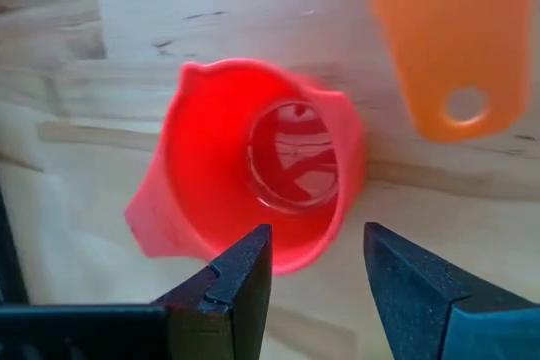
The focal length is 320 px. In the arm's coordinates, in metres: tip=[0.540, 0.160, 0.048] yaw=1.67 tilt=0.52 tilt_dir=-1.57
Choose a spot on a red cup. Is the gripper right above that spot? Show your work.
Red cup: at (259, 159)
Where the gripper would land: (366, 193)
Offset right in the picture ≈ -0.054 m
Offset up in the picture ≈ 0.011 m
Picture right, in the arm's axes = (cos(yaw), sin(yaw)) = (cos(1.67), sin(1.67)) = (-0.099, 0.995)
Picture up, in the arm's axes = (-sin(yaw), cos(yaw)) = (-0.995, -0.099)
Move = offset right * picture right + offset up * picture up = -0.054 * (-0.099, 0.995) + 0.011 * (-0.995, -0.099) = (-0.006, -0.055) m
Goal = tip + move = (0.540, 0.160) + (-0.006, -0.055) = (0.534, 0.105) m
Distance to move = sqrt((-0.006)^2 + (-0.055)^2) = 0.055 m
Lined up (within 0.02 m)? 0.055 >= 0.02, so no
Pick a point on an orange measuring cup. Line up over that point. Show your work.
Orange measuring cup: at (459, 39)
Where the gripper would land: (366, 193)
Offset right in the picture ≈ 0.033 m
Offset up in the picture ≈ 0.060 m
Picture right, in the arm's axes = (cos(yaw), sin(yaw)) = (cos(1.67), sin(1.67)) = (-0.099, 0.995)
Picture up, in the arm's axes = (-sin(yaw), cos(yaw)) = (-0.995, -0.099)
Move = offset right * picture right + offset up * picture up = 0.033 * (-0.099, 0.995) + 0.060 * (-0.995, -0.099) = (-0.063, 0.027) m
Goal = tip + move = (0.540, 0.160) + (-0.063, 0.027) = (0.477, 0.187) m
Distance to move = sqrt((-0.063)^2 + 0.027^2) = 0.069 m
Lined up before moving (within 0.02 m)? 0.069 >= 0.02, so no
